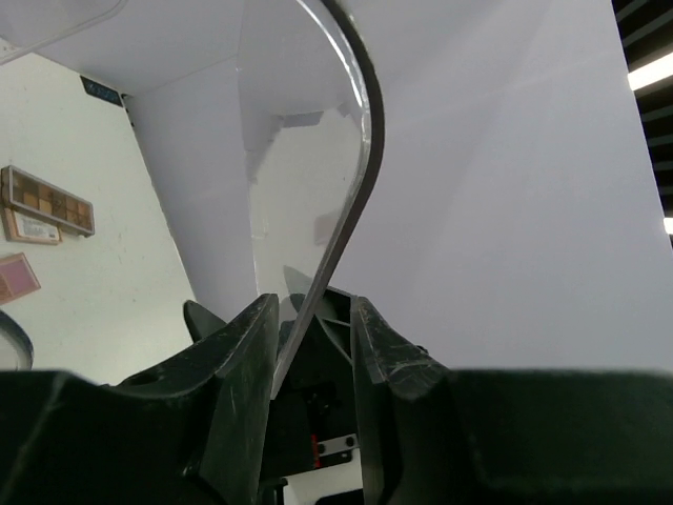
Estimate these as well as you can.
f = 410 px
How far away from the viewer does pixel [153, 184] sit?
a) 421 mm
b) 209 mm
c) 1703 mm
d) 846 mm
d
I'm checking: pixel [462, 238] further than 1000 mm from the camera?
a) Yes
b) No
b
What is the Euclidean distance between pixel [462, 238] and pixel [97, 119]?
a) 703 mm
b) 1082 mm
a
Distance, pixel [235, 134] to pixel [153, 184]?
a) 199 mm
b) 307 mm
a
